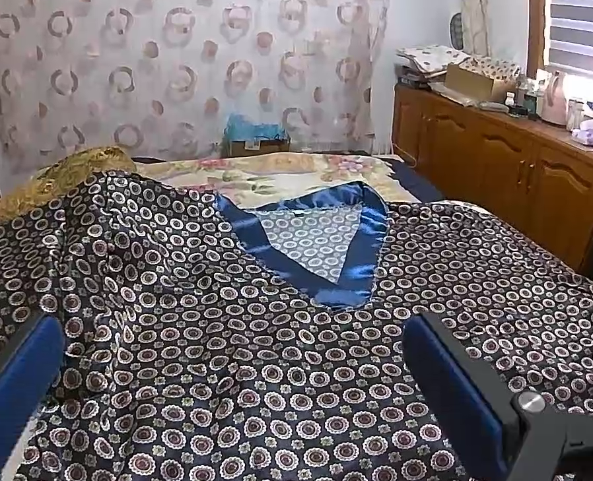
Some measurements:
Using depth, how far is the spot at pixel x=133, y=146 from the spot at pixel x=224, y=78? around 63 cm
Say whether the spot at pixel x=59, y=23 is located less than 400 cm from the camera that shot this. yes
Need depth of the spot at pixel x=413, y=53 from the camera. around 207 cm
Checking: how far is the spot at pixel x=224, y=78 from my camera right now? around 205 cm
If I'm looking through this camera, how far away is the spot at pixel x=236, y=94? around 211 cm
